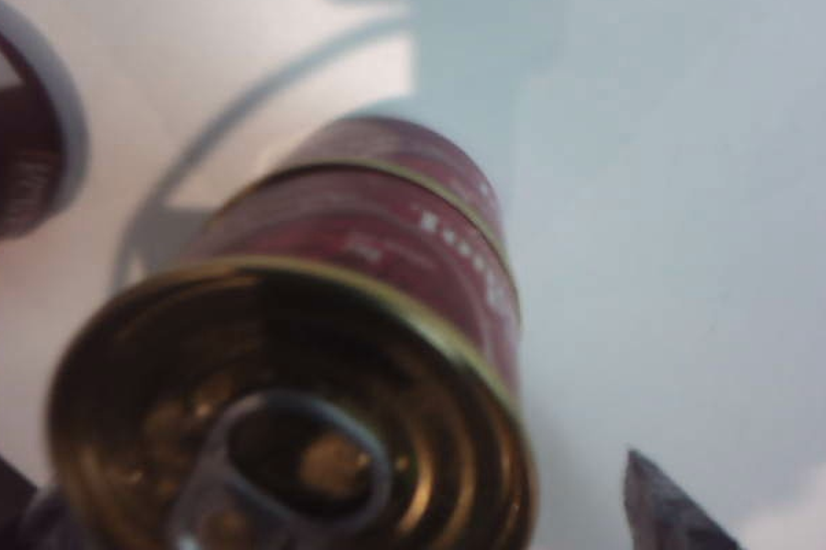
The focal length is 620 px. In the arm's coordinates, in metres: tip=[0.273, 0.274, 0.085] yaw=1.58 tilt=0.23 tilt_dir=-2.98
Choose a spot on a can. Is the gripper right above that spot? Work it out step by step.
Can: at (331, 331)
Going straight down, the gripper lands at: (401, 311)
Offset right in the picture ≈ 0.000 m
Offset up in the picture ≈ 0.034 m (measured parallel to the ground, though from here the point appears below the landing spot)
Picture right, in the arm's axes = (cos(yaw), sin(yaw)) = (cos(1.58), sin(1.58)) = (-0.009, 1.000)
Picture up, in the arm's axes = (-sin(yaw), cos(yaw)) = (-1.000, -0.009)
Move = offset right × picture right + offset up × picture up = 0.000 × (-0.009, 1.000) + 0.034 × (-1.000, -0.009) = (-0.034, 0.000) m
New position = tip + move = (0.273, 0.274) + (-0.034, 0.000) = (0.239, 0.274) m
Distance to move = √((-0.034)² + 0.000²) = 0.034 m
Lined up (within 0.02 m)? 0.034 ≥ 0.02, so no
